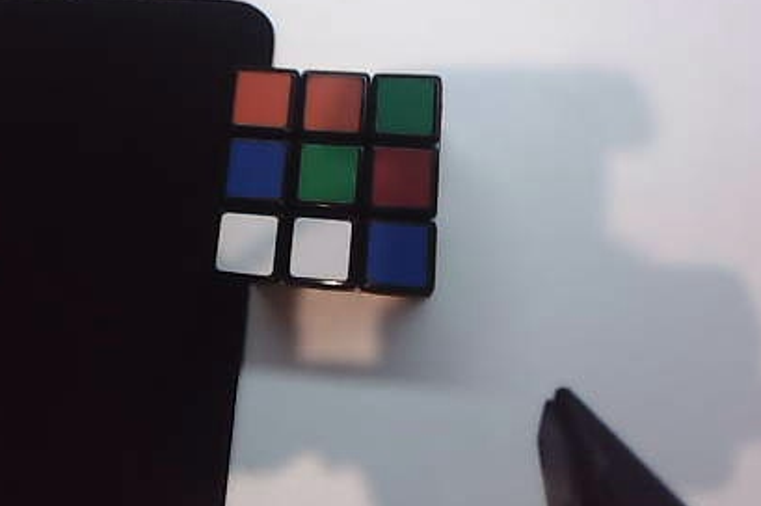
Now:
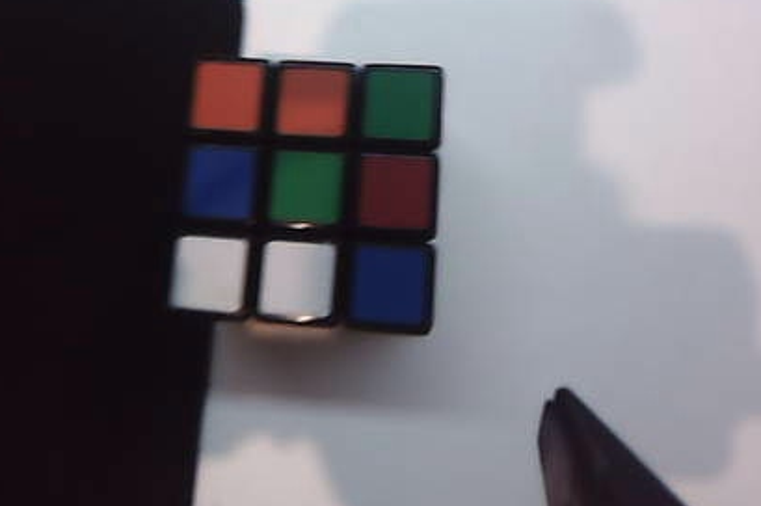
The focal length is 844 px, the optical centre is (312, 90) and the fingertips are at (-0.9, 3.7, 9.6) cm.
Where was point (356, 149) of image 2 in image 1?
[369, 143]
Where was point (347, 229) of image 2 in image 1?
[362, 208]
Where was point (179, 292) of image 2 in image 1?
[224, 258]
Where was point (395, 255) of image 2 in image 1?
[402, 230]
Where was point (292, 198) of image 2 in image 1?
[317, 182]
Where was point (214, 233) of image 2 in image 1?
[253, 210]
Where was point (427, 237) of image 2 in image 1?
[429, 215]
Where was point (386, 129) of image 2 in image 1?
[394, 126]
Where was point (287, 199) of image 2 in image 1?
[312, 184]
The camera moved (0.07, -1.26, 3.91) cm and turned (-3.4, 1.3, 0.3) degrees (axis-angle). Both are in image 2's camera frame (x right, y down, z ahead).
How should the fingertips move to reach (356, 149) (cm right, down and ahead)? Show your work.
Same point in image 1: (369, 143)
Lens distortion: small
Without the rotation = (369, 143) rotated by (3.4, -1.3, -0.3) degrees = (350, 93)
Parallax in y = 93 − 149 = -56 px
Pixels from centre = 93 − 90 = 3 px
Depth = (focal length × move down − pixels from centre × move ahead) ÷ parallax = (844 × (-1.26) − 3 × 3.91) ÷ (-56) = (-1063.44 − 11.73) ÷ (-56) = -1075.17 ÷ (-56) = 19.2 cm
Right of the camera = (x − centre x) × depth ÷ focal length = (356 − 312) × 19.2 ÷ 844 = 1.0 cm
Down from the camera = (y − centre y) × depth ÷ focal length = (149 − 90) × 19.2 ÷ 844 = 1.3 cm
Offset = (right, down, depth) − fingertips = (1.0, 1.3, 19.2) − (-0.9, 3.7, 9.6) = (1.9, -2.4, 9.6) cm
Would the fingertips close on that exact spot? no
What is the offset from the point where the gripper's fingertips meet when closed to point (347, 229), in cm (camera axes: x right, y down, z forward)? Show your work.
Same point in image 1: (362, 208)
Lens distortion: small
Without the rotation = (362, 208) rotated by (3.4, -1.3, -0.3) degrees = (343, 157)
Parallax in y = 157 − 229 = -72 px
Pixels from centre = 157 − 90 = 67 px
Depth = (focal length × move down − pixels from centre × move ahead) ÷ parallax = (844 × (-1.26) − 67 × 3.91) ÷ (-72) = (-1063.44 − 261.97) ÷ (-72) = -1325.41 ÷ (-72) = 18.4 cm
Right of the camera = (x − centre x) × depth ÷ focal length = (347 − 312) × 18.4 ÷ 844 = 0.8 cm
Down from the camera = (y − centre y) × depth ÷ focal length = (229 − 90) × 18.4 ÷ 844 = 3.0 cm
Offset = (right, down, depth) − fingertips = (0.8, 3.0, 18.4) − (-0.9, 3.7, 9.6) = (1.7, -0.7, 8.8) cm
Would the fingertips close on that exact spot? no
